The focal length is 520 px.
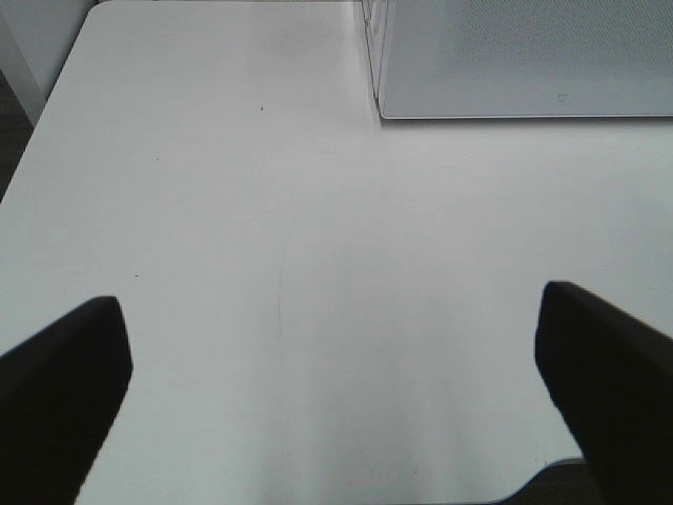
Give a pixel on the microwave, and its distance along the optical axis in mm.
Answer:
(504, 53), 481 mm

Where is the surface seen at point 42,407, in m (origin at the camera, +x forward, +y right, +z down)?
(0.088, -0.049, 0.030)

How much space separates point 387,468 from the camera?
0.339 m

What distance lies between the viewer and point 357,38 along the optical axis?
0.662 metres

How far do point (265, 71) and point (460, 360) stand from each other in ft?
1.325

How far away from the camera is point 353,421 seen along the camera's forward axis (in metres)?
0.357

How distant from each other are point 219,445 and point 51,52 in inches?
19.02

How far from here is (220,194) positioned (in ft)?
1.602

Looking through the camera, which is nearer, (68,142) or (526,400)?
(526,400)

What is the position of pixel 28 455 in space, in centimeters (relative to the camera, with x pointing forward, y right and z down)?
(8.4, -4.9, 3.6)

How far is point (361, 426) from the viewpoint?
355 mm

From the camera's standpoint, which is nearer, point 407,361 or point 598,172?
point 407,361

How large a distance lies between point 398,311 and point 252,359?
0.118 meters

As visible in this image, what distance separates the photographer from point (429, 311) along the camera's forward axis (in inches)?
16.24

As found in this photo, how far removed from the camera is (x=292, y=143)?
1.753 ft

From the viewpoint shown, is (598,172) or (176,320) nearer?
(176,320)

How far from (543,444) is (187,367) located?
0.252 metres

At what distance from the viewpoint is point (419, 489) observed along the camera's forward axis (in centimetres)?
33.2
